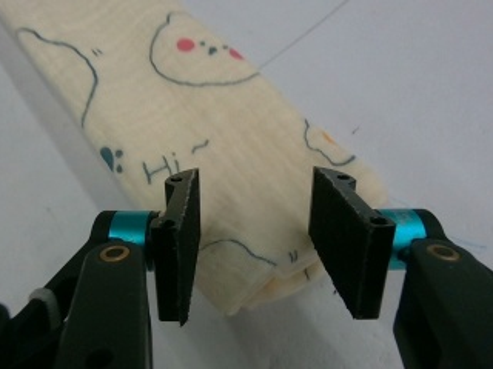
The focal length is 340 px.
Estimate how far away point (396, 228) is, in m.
0.07
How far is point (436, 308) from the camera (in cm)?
5.4
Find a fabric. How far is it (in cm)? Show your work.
Position in the image: (177, 109)
Edge pixels: (112, 171), (252, 65)
Apparent span = sqrt((252 - 112)**2 + (171 - 65)**2) = 176 px
Actual span ~ 6.9 cm
Depth = focal length * actual span / apparent span = 340 * 6.9 / 176 = 13.3 cm
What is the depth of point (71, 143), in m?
0.16
